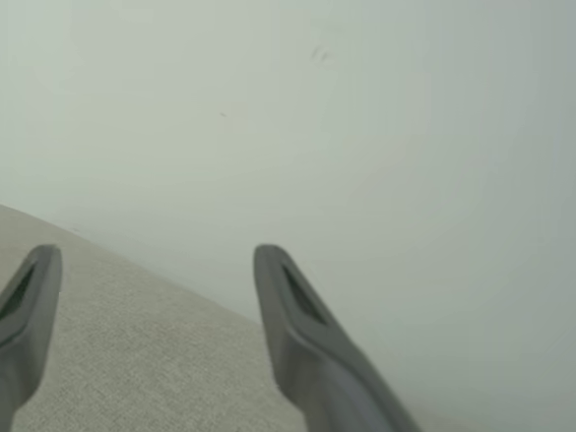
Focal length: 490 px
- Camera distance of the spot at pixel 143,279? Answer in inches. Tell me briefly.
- From the lens, the spot at pixel 143,279 is about 19.3in away.
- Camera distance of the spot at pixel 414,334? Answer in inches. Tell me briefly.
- From the lens, the spot at pixel 414,334 is about 23.3in away.
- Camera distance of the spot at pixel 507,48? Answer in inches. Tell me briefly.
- From the lens, the spot at pixel 507,48 is about 20.6in away.
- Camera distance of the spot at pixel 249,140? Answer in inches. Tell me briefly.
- From the lens, the spot at pixel 249,140 is about 25.1in away.
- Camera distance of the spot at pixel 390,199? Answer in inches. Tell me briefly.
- From the lens, the spot at pixel 390,199 is about 22.9in away.
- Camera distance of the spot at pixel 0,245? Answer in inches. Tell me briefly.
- From the lens, the spot at pixel 0,245 is about 17.9in away.
